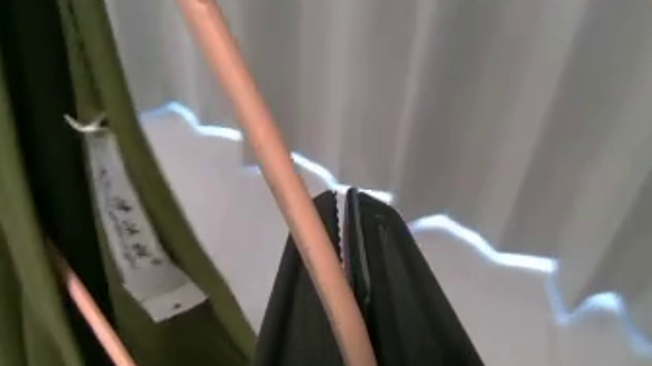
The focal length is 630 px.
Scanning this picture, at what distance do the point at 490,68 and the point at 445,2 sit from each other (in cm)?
15.4

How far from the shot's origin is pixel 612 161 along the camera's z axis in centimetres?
116.2

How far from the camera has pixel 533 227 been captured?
1.36 m

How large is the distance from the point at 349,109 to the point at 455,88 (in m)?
0.26

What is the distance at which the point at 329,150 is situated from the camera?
1.52m

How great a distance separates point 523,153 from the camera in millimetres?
1251

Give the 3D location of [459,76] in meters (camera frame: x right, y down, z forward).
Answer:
(0.249, -0.200, 1.214)

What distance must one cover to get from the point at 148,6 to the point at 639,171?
1.14 meters

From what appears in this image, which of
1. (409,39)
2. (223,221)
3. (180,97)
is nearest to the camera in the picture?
(409,39)

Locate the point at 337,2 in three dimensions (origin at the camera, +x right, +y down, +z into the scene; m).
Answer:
(0.020, -0.353, 1.262)

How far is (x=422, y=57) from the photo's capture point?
1.20 m

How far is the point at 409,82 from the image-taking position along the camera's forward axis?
1.27 meters

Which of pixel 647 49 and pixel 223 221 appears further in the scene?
pixel 223 221

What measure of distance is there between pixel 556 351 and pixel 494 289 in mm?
181

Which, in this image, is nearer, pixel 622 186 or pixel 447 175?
pixel 622 186

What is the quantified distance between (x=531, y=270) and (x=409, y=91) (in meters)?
0.50

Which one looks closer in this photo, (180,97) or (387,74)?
(387,74)

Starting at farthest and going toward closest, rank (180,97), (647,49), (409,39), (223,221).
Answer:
1. (180,97)
2. (223,221)
3. (409,39)
4. (647,49)

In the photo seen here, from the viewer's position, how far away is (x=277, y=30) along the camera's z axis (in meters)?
1.37

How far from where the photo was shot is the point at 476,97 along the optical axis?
123.7 cm

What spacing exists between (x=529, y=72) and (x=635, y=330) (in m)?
0.60

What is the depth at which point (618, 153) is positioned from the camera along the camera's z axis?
3.765 ft

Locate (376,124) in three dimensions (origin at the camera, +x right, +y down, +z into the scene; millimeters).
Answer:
(108, -127, 1407)
